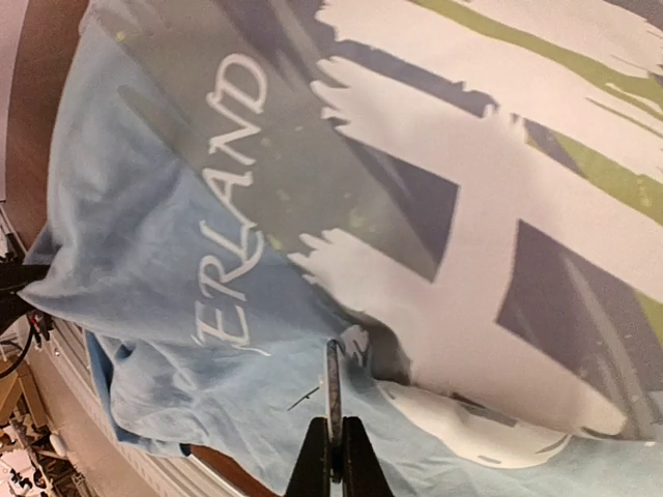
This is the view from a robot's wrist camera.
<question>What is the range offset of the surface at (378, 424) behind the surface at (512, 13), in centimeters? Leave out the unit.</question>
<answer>4.2</answer>
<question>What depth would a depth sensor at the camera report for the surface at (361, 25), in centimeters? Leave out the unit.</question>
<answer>9.4</answer>
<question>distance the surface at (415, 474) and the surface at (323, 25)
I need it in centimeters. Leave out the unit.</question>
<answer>16.1</answer>
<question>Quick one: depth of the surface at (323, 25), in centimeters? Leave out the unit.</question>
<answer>9.9</answer>
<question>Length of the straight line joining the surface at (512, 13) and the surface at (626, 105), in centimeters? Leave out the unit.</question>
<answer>3.9</answer>
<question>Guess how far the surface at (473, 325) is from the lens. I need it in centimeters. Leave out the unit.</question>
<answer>9.5</answer>
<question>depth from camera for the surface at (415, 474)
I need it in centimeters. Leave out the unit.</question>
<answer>11.1</answer>
